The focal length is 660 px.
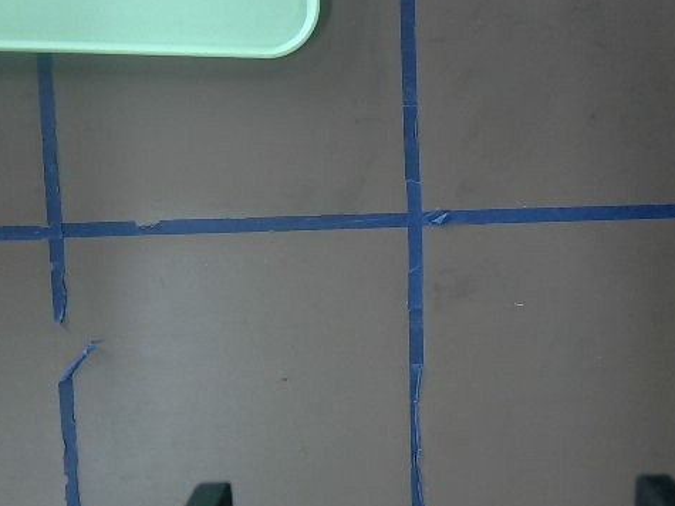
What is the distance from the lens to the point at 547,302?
1.484 feet

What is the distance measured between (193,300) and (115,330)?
58 millimetres

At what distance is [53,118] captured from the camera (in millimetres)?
453

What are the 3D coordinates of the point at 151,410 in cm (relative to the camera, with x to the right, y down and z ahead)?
(-13.0, 11.0, 47.0)

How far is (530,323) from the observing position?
1.491 ft

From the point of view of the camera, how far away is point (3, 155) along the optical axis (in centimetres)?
45.6

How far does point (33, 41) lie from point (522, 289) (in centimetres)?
36.4

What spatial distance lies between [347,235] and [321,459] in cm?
16.1

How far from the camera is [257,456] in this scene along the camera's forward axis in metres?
0.47

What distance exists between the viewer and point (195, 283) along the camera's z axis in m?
0.46

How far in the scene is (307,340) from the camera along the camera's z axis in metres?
0.46

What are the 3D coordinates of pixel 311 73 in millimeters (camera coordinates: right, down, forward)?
(-17, -120, 443)

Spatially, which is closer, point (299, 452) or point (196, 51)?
point (196, 51)

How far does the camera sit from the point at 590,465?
1.518ft

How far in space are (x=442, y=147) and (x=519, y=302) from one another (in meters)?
0.12

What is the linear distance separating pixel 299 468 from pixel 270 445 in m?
0.03

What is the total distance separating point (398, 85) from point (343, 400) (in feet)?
0.72

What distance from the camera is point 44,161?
45.6cm

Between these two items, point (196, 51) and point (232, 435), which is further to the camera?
point (232, 435)

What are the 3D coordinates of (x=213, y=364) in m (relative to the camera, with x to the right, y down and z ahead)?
(-0.086, 0.078, 0.465)
